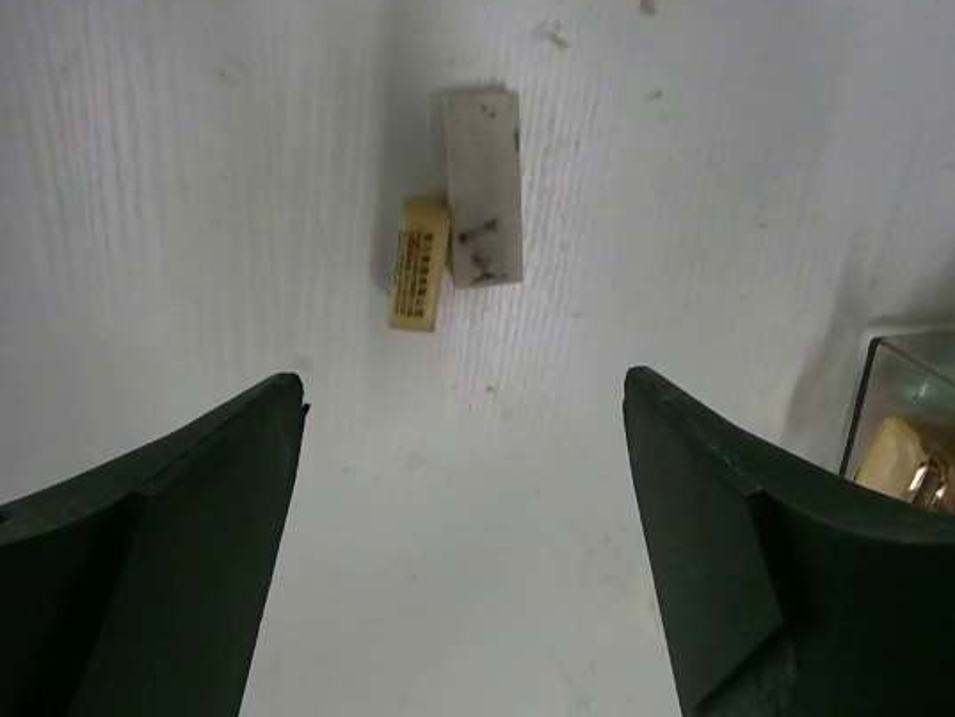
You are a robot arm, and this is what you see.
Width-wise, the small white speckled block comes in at 2.0 cm.
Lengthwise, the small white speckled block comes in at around 5.4 cm.
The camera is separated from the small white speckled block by 18.7 cm.
